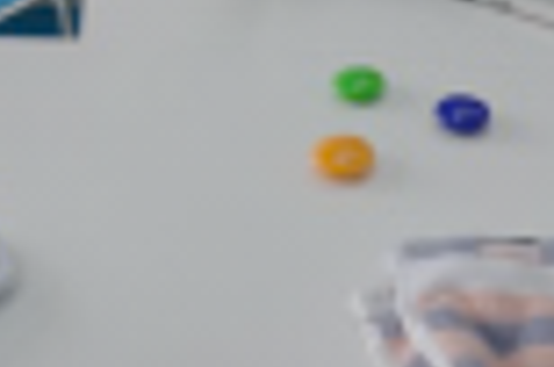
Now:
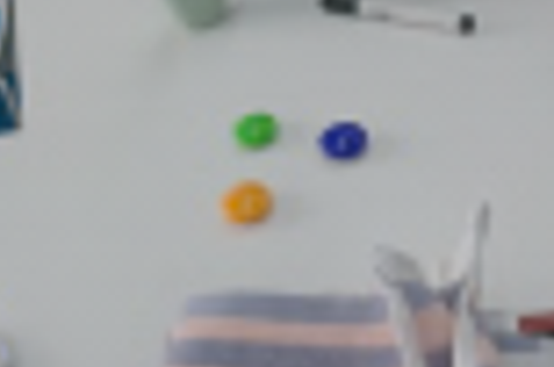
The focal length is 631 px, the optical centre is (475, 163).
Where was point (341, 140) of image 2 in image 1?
[458, 113]
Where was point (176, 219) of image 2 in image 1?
[252, 160]
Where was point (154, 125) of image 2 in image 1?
[238, 61]
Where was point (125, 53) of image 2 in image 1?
out of view
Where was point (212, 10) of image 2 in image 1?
out of view
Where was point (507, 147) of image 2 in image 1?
out of view
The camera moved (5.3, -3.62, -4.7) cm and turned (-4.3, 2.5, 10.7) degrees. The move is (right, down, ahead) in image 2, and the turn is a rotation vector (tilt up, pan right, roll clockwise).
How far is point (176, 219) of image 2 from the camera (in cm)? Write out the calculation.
Same point in image 1: (252, 160)
Lens distortion: too large to triangulate
Depth: about 35.2 cm
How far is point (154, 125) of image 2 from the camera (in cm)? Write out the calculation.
Same point in image 1: (238, 61)
Lens distortion: too large to triangulate
Depth: about 42.4 cm
